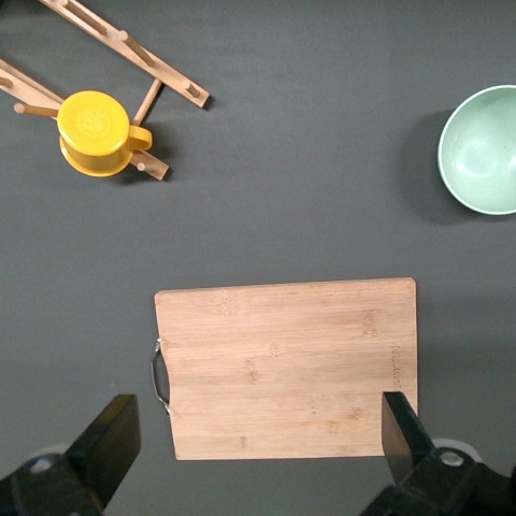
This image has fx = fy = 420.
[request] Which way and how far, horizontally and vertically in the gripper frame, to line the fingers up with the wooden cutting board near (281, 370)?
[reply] In gripper coordinates, pointing the fingers straight at the wooden cutting board near (281, 370) calls for a shift of 0.001 m right and 0.111 m down.
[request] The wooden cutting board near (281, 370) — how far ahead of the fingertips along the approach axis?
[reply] The wooden cutting board near (281, 370) is 0.370 m ahead.
